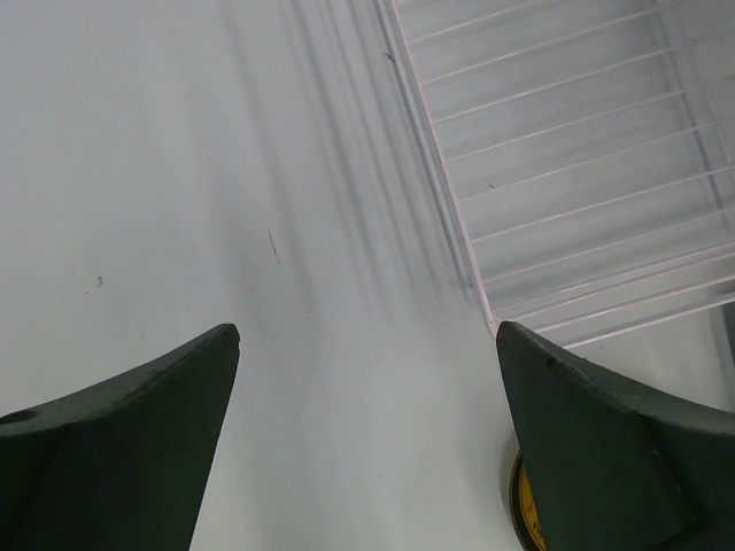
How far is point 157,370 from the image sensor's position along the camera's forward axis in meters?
0.10

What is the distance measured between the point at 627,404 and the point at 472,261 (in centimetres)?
25.5

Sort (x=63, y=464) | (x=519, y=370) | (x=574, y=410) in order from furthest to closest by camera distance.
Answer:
(x=519, y=370) → (x=574, y=410) → (x=63, y=464)

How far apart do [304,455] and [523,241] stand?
0.22 metres

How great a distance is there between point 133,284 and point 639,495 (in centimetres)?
34.9

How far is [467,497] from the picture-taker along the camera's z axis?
323mm

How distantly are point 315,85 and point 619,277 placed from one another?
26.7 centimetres

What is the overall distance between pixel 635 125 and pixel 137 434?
14.54 inches

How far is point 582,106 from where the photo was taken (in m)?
0.33

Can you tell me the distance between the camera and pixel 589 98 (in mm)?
331

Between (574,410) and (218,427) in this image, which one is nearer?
(574,410)

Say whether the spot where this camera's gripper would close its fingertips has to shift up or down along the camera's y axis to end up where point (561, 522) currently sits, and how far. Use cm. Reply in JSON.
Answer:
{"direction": "down", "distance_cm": 3.9}

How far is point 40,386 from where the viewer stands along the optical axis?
1.112ft

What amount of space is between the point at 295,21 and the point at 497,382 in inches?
12.25

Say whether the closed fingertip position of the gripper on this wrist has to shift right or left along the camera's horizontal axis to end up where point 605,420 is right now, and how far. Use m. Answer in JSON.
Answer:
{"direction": "right", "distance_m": 0.045}

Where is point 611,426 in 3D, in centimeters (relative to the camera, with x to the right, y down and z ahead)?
(4.3, 2.7, 7.8)

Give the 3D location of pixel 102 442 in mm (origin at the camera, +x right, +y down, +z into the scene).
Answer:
(-45, 29, 76)

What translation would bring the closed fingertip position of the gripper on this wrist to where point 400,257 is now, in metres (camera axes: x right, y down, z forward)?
(0.025, -0.027, 0.182)

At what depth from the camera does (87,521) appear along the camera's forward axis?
2.86 inches

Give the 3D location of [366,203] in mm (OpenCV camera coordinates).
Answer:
(-1, -50, 334)

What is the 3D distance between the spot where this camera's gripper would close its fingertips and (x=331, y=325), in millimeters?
185

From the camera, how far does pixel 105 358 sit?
33.8cm

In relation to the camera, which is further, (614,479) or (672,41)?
(672,41)

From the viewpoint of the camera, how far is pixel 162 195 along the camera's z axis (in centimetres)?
34.1

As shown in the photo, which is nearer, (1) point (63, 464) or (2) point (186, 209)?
(1) point (63, 464)

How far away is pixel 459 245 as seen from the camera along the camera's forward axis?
331 mm

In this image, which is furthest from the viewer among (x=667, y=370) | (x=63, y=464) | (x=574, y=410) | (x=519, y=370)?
(x=667, y=370)
